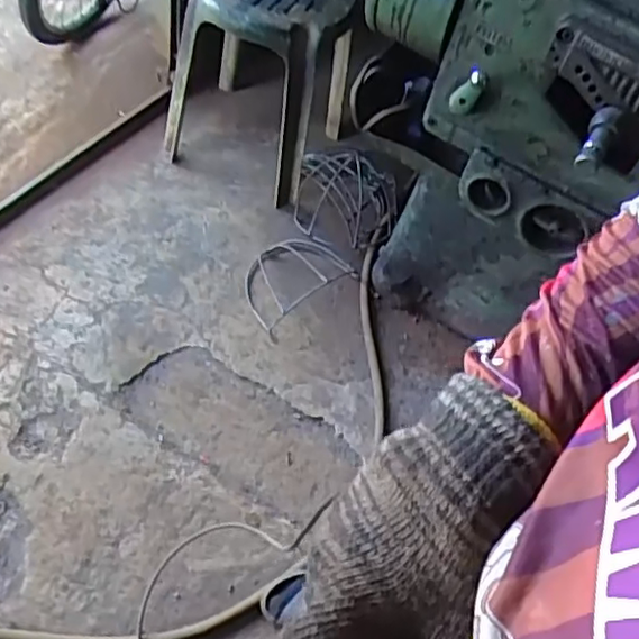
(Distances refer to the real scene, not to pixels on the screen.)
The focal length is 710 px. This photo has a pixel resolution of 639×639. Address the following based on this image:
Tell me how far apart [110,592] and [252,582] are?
8.96 inches

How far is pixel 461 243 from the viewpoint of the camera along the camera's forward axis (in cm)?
141.0

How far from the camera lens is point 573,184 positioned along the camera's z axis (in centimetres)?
107.8

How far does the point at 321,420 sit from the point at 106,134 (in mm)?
876

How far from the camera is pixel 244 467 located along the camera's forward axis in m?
1.301

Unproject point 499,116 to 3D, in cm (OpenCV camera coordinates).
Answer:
(27.3, -30.8, 106.9)

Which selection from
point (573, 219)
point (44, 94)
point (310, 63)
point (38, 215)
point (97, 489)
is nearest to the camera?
point (573, 219)

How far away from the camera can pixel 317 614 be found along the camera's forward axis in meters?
0.319

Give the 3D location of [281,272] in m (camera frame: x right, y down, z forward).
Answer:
(-0.080, -0.099, 1.488)

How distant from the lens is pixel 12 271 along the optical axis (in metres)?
1.438

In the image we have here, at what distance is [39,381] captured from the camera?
1327mm

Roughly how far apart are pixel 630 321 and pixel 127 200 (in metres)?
1.381

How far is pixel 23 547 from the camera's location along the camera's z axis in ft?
3.857

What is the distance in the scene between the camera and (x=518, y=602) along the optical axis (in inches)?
11.08

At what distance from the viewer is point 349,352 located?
1.462 m

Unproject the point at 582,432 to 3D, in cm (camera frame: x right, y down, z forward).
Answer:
(11.4, 4.9, 30.6)

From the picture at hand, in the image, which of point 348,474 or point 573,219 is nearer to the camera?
point 573,219

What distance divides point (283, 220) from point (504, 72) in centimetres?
67.4

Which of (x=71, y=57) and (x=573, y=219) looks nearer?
(x=573, y=219)

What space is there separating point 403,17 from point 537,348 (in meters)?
0.803

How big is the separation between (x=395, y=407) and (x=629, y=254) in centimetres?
109.5

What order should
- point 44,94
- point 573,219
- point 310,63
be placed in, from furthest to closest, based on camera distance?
point 44,94 > point 310,63 > point 573,219

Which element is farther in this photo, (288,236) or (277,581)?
(288,236)
